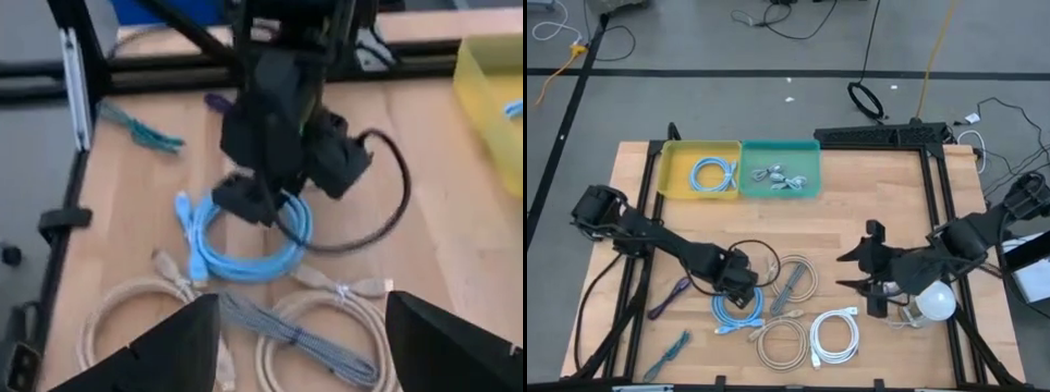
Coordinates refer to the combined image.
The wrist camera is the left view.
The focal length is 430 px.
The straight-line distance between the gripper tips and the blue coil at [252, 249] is 15 in.
